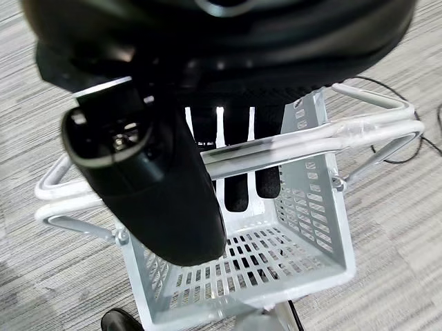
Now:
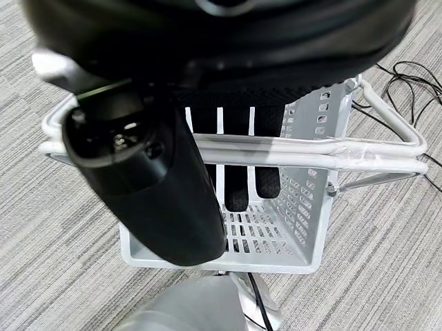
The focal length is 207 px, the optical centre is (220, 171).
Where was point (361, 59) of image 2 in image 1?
on the gripper
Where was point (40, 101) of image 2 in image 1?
hidden
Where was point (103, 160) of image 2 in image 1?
on the gripper
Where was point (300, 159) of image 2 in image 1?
moved
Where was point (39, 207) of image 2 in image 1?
hidden
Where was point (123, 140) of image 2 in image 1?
on the gripper
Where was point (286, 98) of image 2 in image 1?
on the gripper
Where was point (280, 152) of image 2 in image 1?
moved
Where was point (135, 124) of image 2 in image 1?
on the gripper
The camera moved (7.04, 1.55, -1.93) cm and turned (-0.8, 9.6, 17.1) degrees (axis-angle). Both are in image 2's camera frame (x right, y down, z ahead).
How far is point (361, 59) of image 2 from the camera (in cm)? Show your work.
In image 1: it moves with the camera, so can't triangulate
Depth by eye ≈ 6.0 cm
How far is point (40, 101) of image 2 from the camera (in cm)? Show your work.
In image 1: hidden, so can't triangulate
Depth by eye ≈ 74.3 cm
